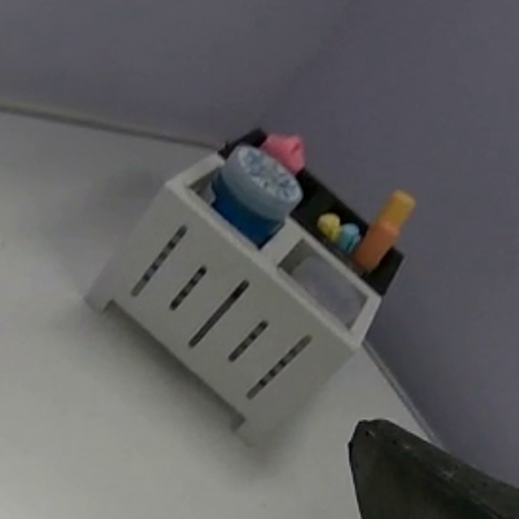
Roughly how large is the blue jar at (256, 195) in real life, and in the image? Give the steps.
Real span: about 6.0 cm
Endpoints: (221, 170), (286, 217)
Apparent span = sqrt((286 - 221)^2 + (217 - 170)^2) = 80 px
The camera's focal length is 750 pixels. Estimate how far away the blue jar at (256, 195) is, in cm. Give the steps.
Distance from the camera = focal length * real span / apparent span = 750 * 6.0 / 80 = 56.2 cm
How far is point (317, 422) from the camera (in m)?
0.696
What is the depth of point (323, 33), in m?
0.923
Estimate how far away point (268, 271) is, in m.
0.549
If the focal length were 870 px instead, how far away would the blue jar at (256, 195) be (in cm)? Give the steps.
Distance from the camera = focal length * real span / apparent span = 870 * 6.0 / 80 = 65.2 cm
